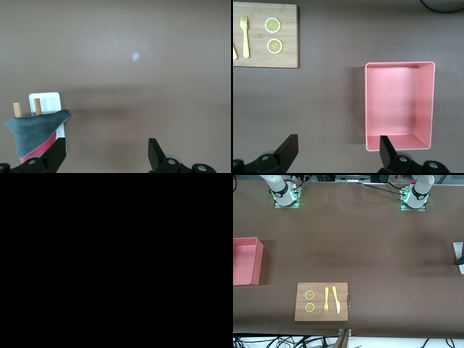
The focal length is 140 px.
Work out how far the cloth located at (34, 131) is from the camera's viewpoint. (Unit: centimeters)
39.3 centimeters
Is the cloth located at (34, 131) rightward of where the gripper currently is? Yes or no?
no
